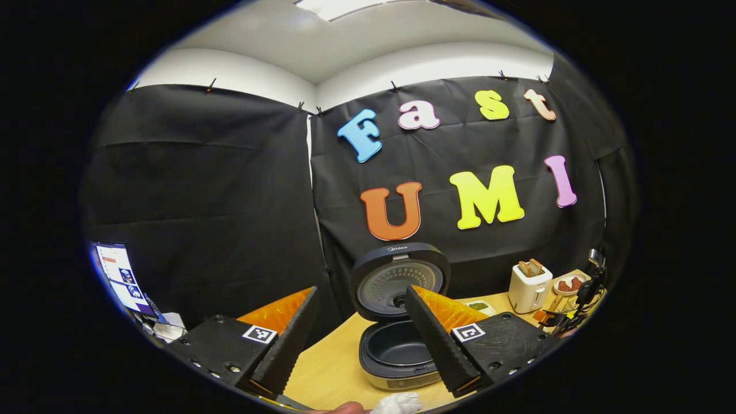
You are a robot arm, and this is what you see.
[request] Give me the direct distance from the spot at <388, 276> to the spot at <470, 255>. Answer in metres.
[reply] Approx. 0.525 meters.
[request] the depth at the spot at <388, 276> in metres?
[reply] Approx. 0.356 meters.
[request] How much distance separates the camera from the spot at <348, 242> in metres?
[reply] Approx. 0.943 meters.
